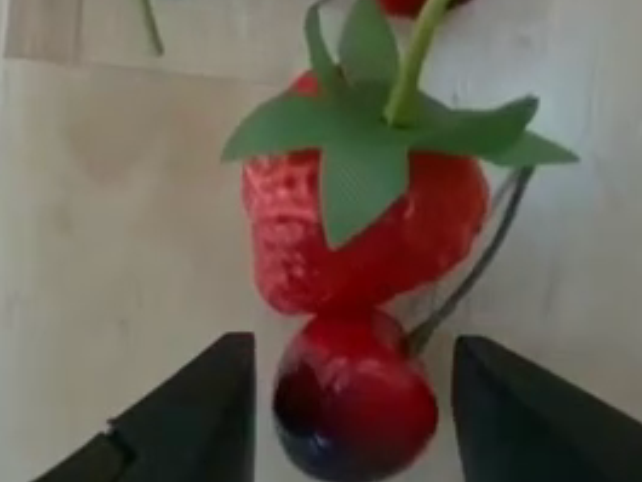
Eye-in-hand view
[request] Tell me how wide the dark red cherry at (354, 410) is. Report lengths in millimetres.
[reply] About 20 mm.
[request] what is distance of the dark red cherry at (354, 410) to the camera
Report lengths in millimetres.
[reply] About 98 mm.
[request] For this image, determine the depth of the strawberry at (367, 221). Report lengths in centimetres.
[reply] About 9.2 cm.
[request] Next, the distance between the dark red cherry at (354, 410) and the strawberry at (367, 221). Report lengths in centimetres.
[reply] About 2.4 cm.
